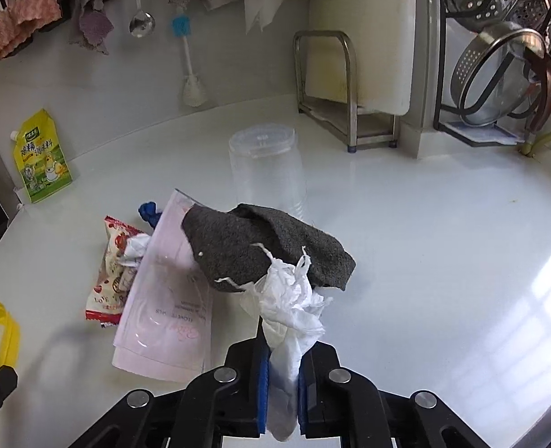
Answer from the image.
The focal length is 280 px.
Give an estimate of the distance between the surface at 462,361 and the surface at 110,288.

26.0 centimeters

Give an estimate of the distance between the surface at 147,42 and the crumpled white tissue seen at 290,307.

51.9 centimeters

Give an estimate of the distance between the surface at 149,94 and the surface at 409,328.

53.6 centimeters

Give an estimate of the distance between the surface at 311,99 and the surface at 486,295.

44.5 centimeters

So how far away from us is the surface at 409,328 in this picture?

16.3 centimeters

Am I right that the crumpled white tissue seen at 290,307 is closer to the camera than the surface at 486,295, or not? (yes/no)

yes

